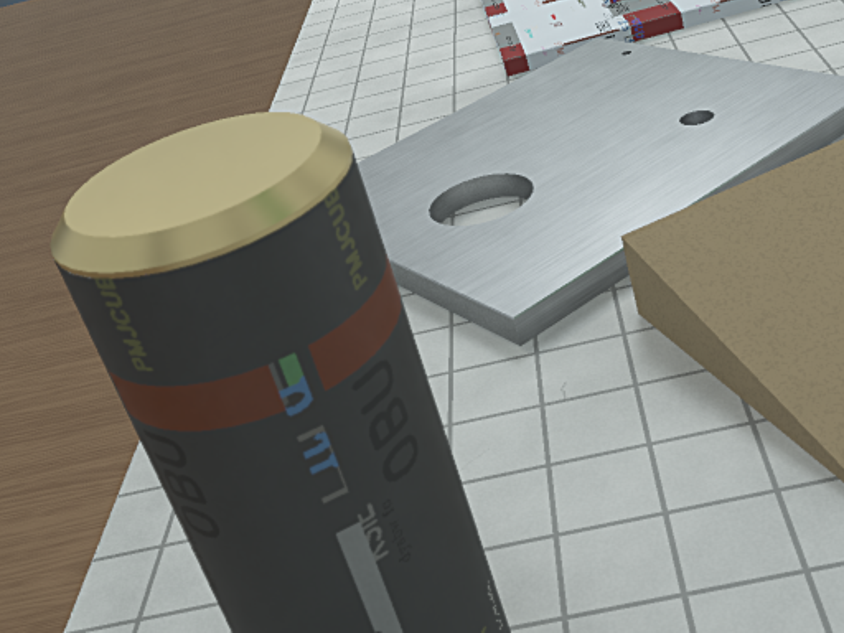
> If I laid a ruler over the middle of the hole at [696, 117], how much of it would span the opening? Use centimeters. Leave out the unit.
1.4
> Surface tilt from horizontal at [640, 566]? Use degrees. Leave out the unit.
0
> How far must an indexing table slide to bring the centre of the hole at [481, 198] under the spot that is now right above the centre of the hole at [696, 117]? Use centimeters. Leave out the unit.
9.3
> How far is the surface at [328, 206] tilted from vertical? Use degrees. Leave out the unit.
0
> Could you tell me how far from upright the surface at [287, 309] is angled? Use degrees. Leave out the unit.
0
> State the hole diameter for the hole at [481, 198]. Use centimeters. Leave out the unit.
4.2
